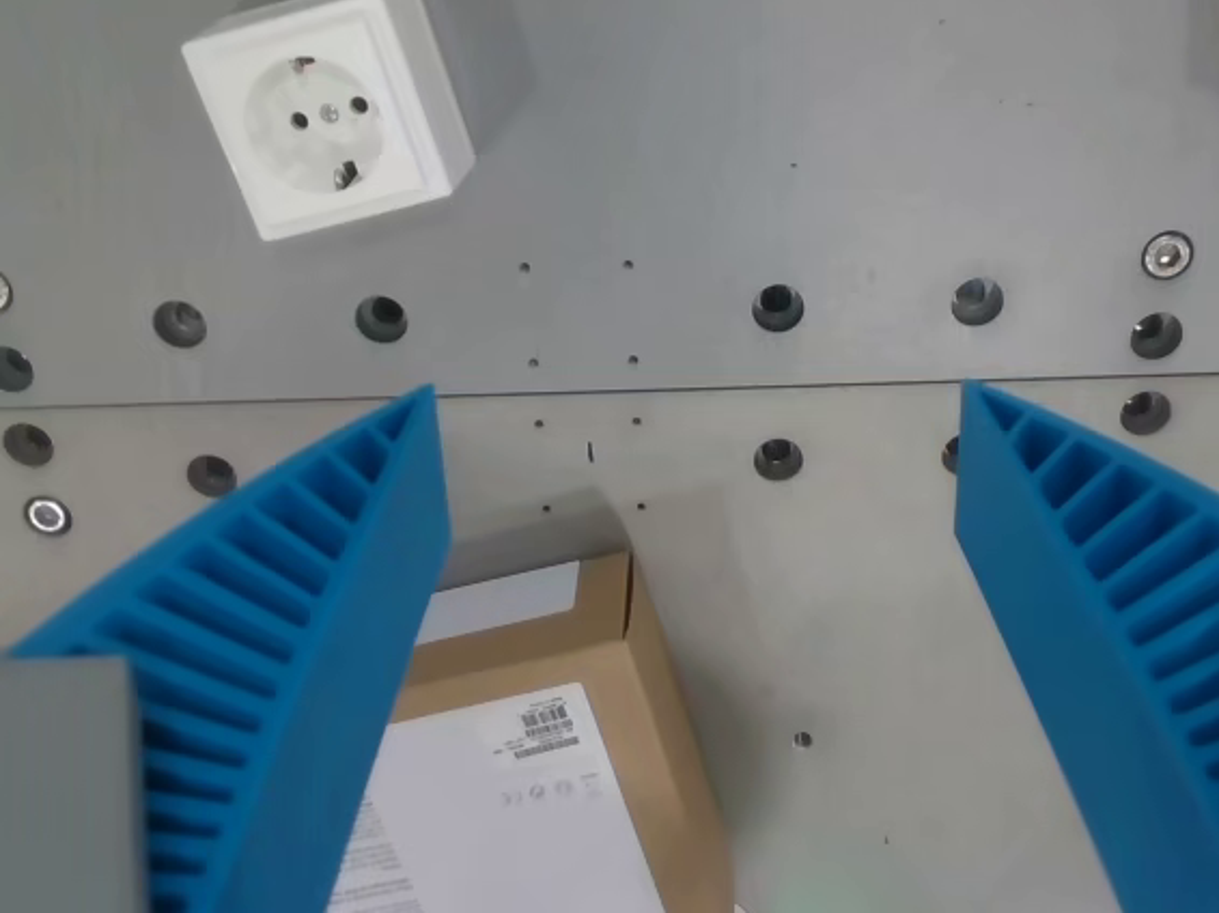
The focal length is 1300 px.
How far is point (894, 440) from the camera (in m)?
0.48
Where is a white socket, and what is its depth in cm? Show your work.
Position in the image: (328, 95)
Edges: (222, 146), (444, 70)
Span in pixels = sqrt((444 - 222)^2 + (146 - 70)^2) = 235 px
True span ≈ 7.1 cm
Depth = focal length * true span / span in pixels = 1300 * 7.1 / 235 = 39.3 cm
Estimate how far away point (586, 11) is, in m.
0.42
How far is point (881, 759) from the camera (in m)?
0.55
